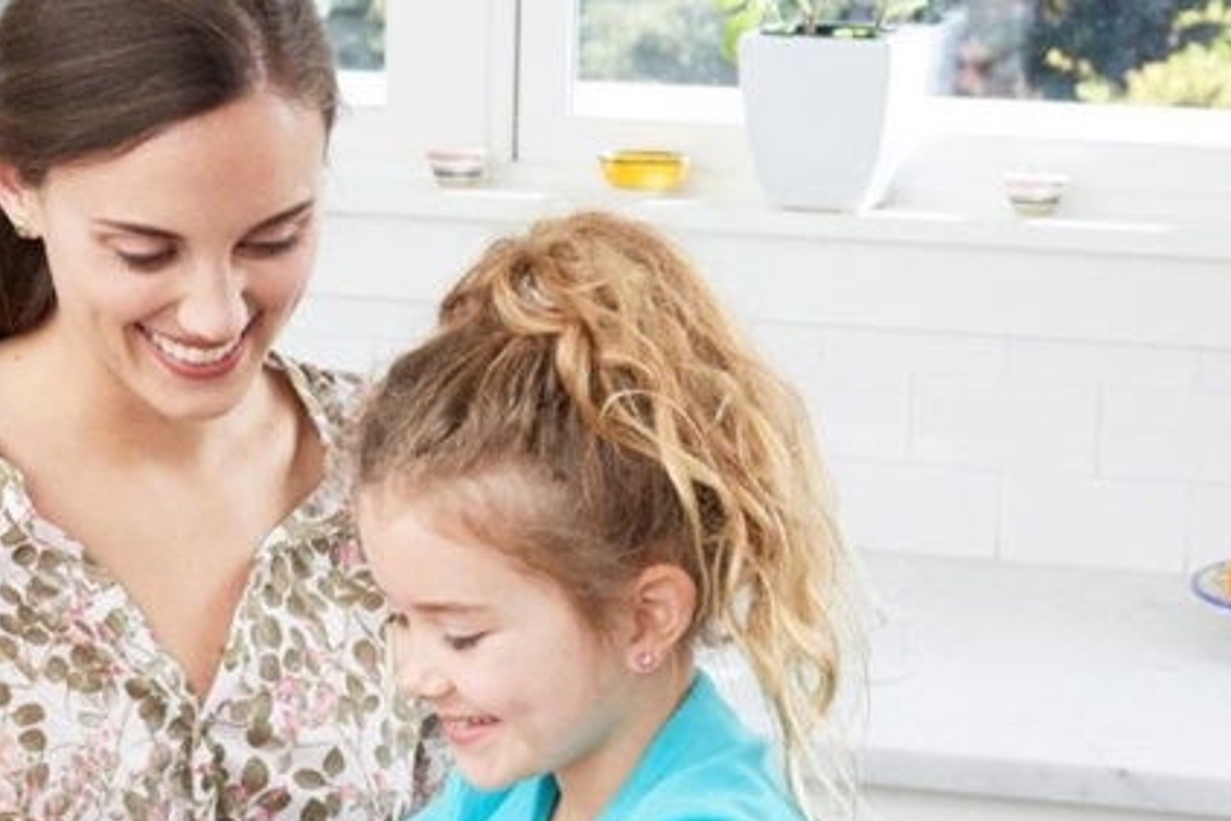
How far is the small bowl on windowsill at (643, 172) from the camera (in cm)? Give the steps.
Opposite edges: (600, 170), (687, 170)
Real size ≈ 8.5 cm
Size in the image = 687 − 600 = 87 px
Focal length ≈ 3610 px
Distance = focal length × real size ÷ size in the image = 3610 × 8.5 ÷ 87 = 352.7 cm
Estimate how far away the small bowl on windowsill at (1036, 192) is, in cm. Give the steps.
Opposite edges: (1003, 184), (1068, 184)
Real size ≈ 6.2 cm
Size in the image = 1068 − 1003 = 65 px
Distance = focal length × real size ÷ size in the image = 3610 × 6.2 ÷ 65 = 344.3 cm
